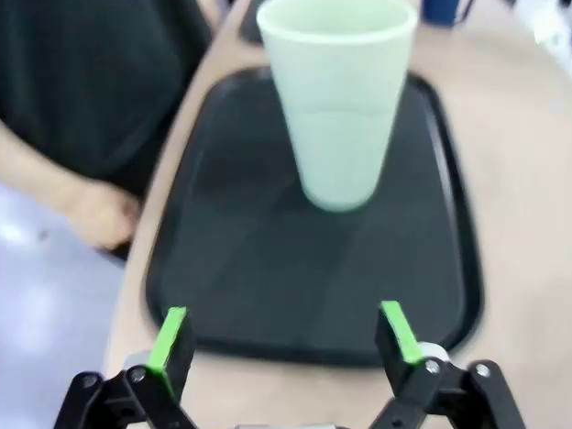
Tell me the distance between the point at <244, 247> and the point at <16, 298>. Give it in mm.
1680 mm

How far does the camera sit from the point at <16, 298>? Give it in mm.
1237 mm

Depth to the point at <346, 253>, please. Give it in mm.
256 mm

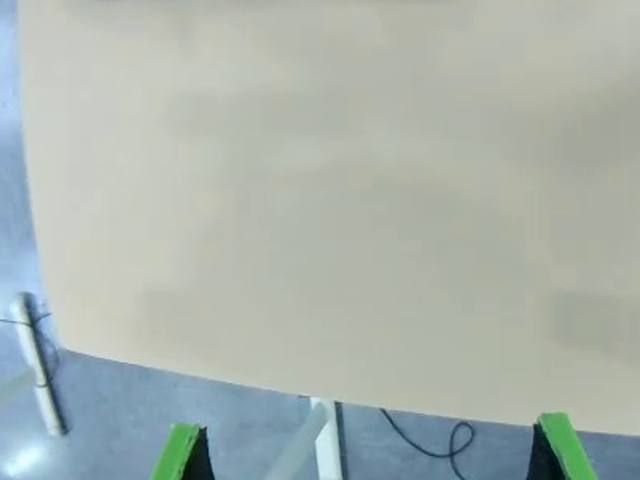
Tell me the distance between the point at <599, 237> and the point at <13, 48>. Give it in mm.
1601 mm

How far does the camera sit from the point at <16, 471>? Give it in mm.
1921 mm

Depth to the point at <13, 48>, please. Give it in mm.
1380 mm

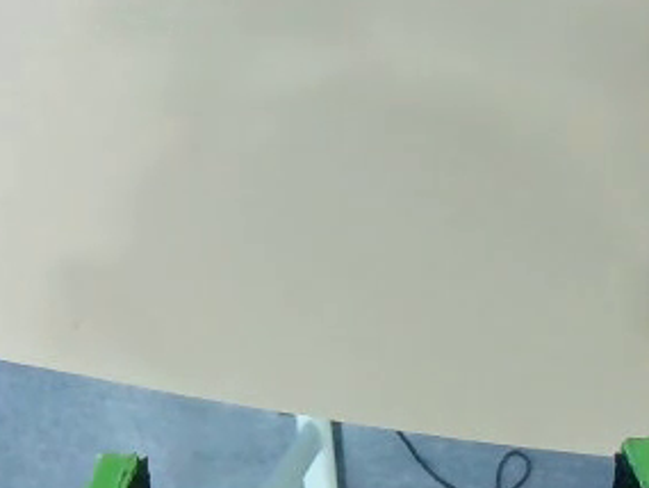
Tell me the distance between the point at <545, 222> and the point at <196, 71>. Give it in mm.
120 mm

How far does the camera sit from the point at <58, 340>? Give it in mm.
320 mm

Depth to the point at <545, 222>, please. Give it in mm.
238 mm

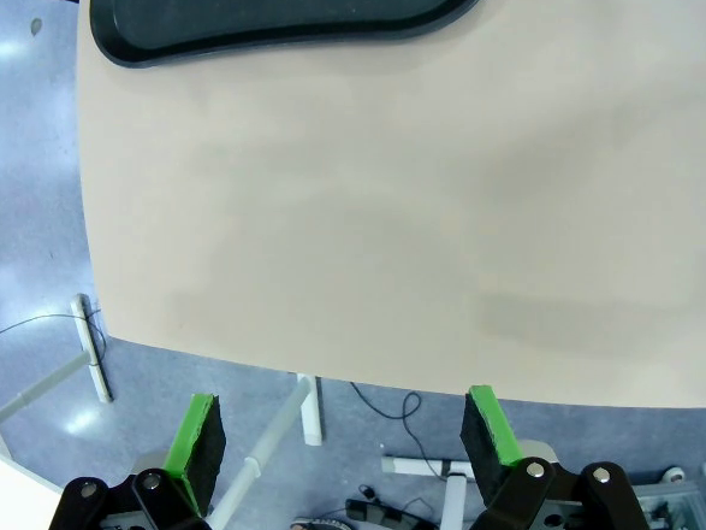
Tell me the distance between the point at <223, 507> and the point at <22, 386>. Give it in mm.
1877 mm

How far does the camera sit from the point at <695, 304>? Give it in mm.
204 mm

Depth to the point at <360, 17>, please. Give it in mm.
209 mm

